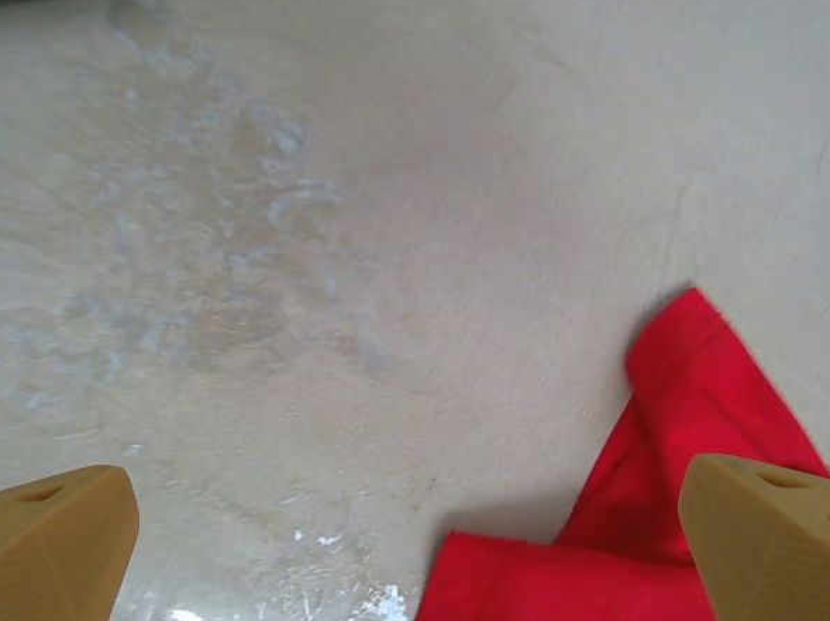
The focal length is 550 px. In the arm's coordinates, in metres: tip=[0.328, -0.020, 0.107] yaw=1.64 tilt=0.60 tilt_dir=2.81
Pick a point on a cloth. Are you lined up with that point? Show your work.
Cloth: pixel (617, 568)
Where the gripper would land if it went straight down: (328, 410)
Error right in the image ≈ 0.095 m
Error up in the image ≈ -0.053 m
Image right, in the arm's axes = (cos(yaw), sin(yaw)) = (cos(1.64), sin(1.64)) = (-0.069, 0.998)
Image up, in the arm's axes = (-sin(yaw), cos(yaw)) = (-0.998, -0.069)
Move = error right × image right + error up × image up = 0.095 × (-0.069, 0.998) + (-0.053) × (-0.998, -0.069) = (0.046, 0.098) m
New position = tip + move = (0.328, -0.020) + (0.046, 0.098) = (0.374, 0.078) m
Distance to move = √(0.046² + 0.098²) = 0.108 m
Lined up (within 0.02 m)? 0.108 ≥ 0.02, so no
